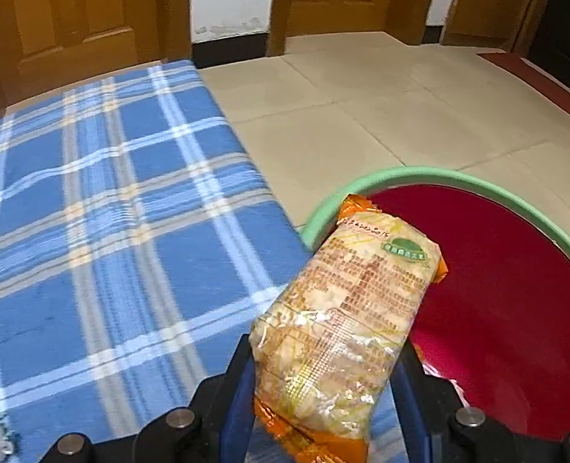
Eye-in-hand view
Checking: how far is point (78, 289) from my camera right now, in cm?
17.8
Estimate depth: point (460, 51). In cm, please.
200.3
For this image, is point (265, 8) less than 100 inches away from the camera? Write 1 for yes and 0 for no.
1
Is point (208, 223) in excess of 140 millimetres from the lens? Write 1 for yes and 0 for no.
1
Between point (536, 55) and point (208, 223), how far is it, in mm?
2945
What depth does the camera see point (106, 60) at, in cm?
145.2
